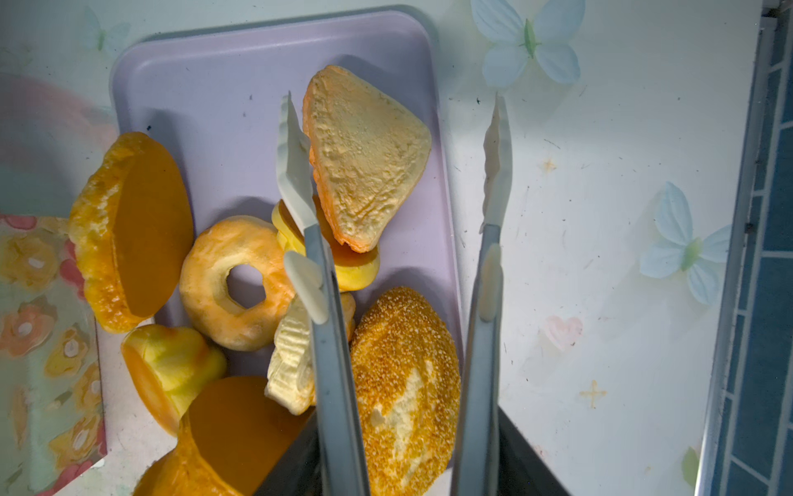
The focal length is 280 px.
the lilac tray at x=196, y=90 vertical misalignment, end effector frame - 10.2 centimeters up
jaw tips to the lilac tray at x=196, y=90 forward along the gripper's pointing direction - 21.4 centimeters
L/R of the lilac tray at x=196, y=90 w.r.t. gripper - left
